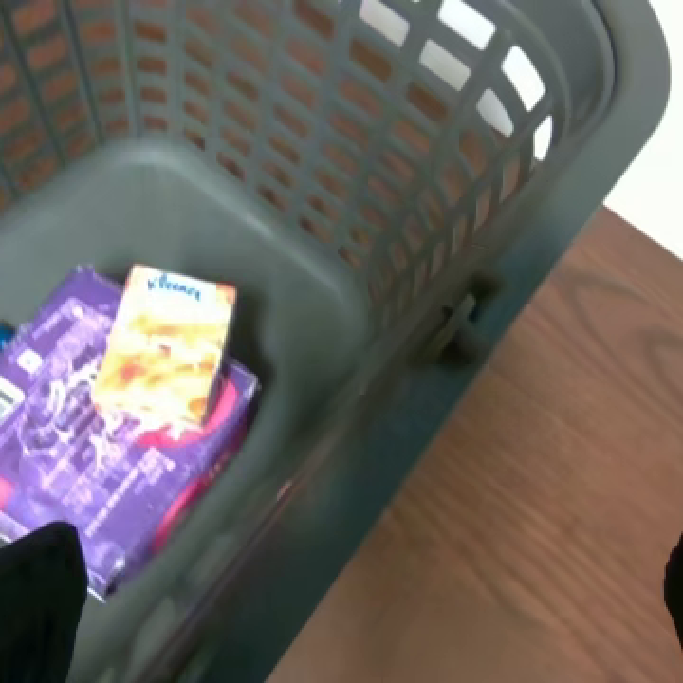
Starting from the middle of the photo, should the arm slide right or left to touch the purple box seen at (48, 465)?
left
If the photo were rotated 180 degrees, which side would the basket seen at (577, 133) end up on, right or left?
left
